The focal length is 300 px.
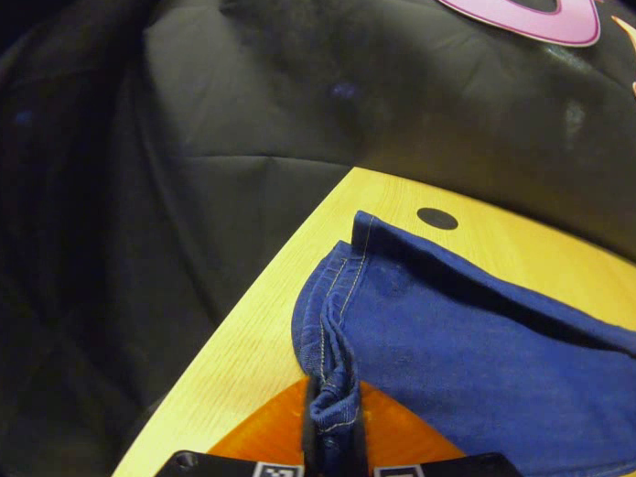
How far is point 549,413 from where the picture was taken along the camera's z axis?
0.352 ft

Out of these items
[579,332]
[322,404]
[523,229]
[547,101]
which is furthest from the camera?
[523,229]

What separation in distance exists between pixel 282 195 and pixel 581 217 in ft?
1.78

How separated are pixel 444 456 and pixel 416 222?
312 mm

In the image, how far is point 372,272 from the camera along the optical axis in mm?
220

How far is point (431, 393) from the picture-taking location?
0.13 m

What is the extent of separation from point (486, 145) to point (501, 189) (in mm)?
89

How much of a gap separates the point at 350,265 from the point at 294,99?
0.35 m

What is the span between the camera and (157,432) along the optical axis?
10.1 cm

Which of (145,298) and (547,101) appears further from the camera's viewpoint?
(145,298)

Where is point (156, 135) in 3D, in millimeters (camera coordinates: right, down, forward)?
(-282, -212, 426)

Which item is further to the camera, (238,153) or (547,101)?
(238,153)

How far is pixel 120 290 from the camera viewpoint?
45.1 centimetres

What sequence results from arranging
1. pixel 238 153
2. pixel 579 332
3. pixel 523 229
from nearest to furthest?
pixel 579 332, pixel 523 229, pixel 238 153

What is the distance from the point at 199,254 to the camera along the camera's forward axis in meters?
0.56

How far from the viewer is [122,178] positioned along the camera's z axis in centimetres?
40.9

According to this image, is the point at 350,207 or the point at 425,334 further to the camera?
the point at 350,207

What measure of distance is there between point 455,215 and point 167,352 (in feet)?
2.14

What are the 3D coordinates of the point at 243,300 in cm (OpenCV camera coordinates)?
(-5.4, 5.0, 20.1)

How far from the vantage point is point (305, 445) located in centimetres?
7.1

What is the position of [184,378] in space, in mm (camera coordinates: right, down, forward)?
(-78, 86, 135)

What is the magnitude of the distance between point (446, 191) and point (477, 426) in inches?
16.35

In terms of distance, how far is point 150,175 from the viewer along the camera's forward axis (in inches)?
17.79
